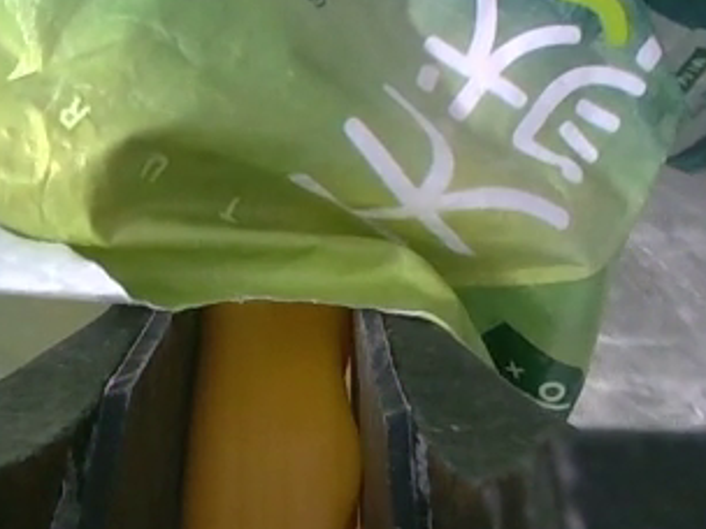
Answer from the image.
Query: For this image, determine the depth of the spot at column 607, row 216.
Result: 13.1 centimeters
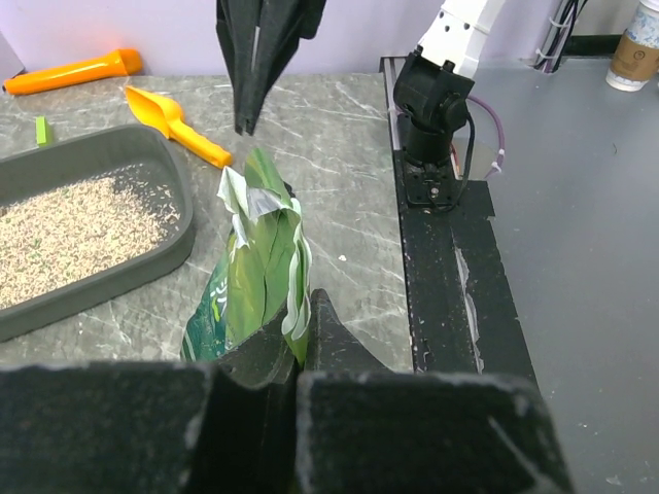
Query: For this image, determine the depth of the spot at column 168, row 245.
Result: 43.4 centimeters
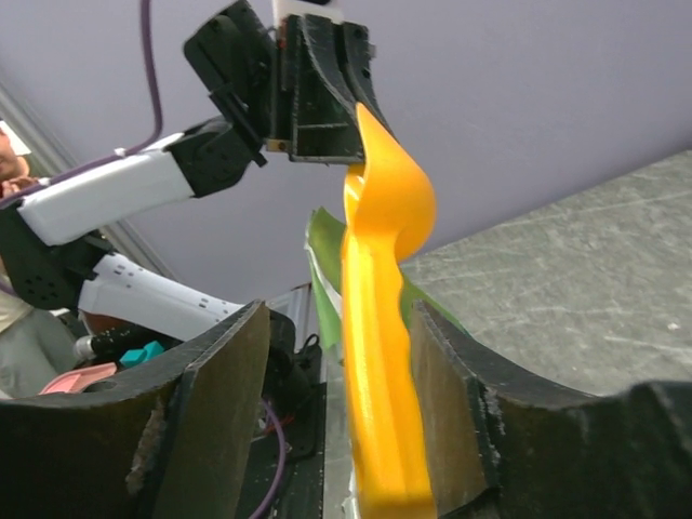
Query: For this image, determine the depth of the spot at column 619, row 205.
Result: 66.8 centimeters
